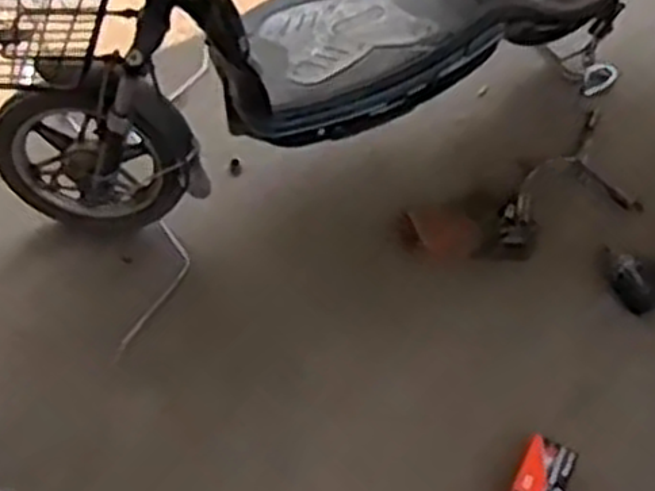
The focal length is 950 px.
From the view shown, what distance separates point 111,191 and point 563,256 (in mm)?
763

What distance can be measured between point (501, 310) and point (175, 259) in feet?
1.820

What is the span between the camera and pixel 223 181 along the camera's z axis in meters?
1.706

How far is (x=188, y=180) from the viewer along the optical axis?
1.524 metres

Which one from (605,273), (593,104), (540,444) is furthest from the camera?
(593,104)

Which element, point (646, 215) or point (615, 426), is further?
point (646, 215)

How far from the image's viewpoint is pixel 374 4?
157.1cm

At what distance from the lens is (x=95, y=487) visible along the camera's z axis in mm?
1439

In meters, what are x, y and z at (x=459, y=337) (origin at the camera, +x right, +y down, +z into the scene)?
(0.217, 0.152, 1.577)

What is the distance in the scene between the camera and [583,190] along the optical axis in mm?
1693

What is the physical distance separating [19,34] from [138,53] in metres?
0.164

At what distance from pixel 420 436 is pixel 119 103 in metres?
0.691

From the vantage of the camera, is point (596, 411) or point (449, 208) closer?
point (596, 411)

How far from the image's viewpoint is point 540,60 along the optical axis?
183.9 centimetres

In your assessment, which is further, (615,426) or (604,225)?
(604,225)

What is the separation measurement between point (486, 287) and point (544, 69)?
1.575ft

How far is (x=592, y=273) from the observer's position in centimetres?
161.7

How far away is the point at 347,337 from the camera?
1569mm

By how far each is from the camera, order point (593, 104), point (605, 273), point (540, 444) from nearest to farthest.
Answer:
point (540, 444)
point (605, 273)
point (593, 104)

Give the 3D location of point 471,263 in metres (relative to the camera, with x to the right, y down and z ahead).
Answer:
(0.245, 0.030, 1.636)

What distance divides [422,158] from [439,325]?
0.303 metres

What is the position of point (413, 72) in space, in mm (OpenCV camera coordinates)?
(137, -276, 1536)

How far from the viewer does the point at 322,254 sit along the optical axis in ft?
5.318
